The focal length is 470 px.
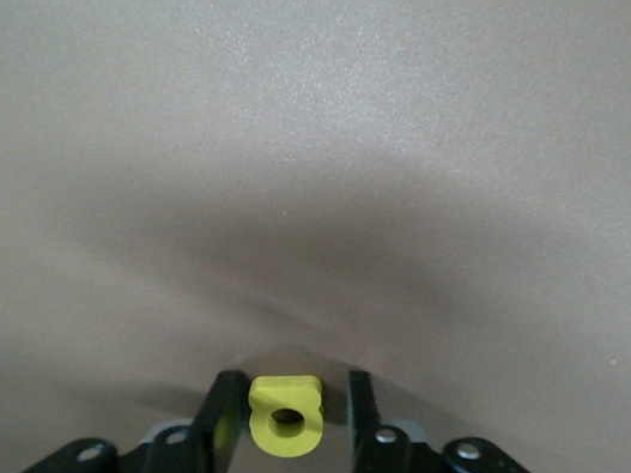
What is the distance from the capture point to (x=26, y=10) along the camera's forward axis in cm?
13.7

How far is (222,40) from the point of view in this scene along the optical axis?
137mm

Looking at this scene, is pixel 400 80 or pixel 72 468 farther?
pixel 400 80

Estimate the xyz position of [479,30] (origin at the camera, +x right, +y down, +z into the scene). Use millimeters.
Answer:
(48, -61, 134)

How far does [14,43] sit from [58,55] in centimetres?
1.4

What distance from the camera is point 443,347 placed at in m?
0.152

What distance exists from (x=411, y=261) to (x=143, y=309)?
0.291ft

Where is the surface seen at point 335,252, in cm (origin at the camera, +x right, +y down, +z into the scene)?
(0.6, 0.5, 14.8)

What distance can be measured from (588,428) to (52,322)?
7.21 inches

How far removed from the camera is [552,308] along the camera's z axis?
14.9cm

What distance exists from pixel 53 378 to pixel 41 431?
21mm

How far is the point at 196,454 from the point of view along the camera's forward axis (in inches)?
4.45

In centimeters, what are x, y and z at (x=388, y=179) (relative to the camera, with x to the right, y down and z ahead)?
(2.3, -1.8, 14.3)

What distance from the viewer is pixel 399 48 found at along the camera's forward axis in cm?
13.6

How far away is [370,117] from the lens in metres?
0.140

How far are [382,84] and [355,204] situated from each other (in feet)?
0.122

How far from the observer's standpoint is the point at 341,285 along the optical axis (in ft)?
0.491

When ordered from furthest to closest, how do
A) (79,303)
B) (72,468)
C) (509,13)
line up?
(79,303) > (509,13) > (72,468)

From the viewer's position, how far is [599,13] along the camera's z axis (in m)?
0.132

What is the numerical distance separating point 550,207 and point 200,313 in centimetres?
11.6

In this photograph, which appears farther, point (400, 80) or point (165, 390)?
point (165, 390)

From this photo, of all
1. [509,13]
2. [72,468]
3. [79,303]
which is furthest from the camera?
[79,303]
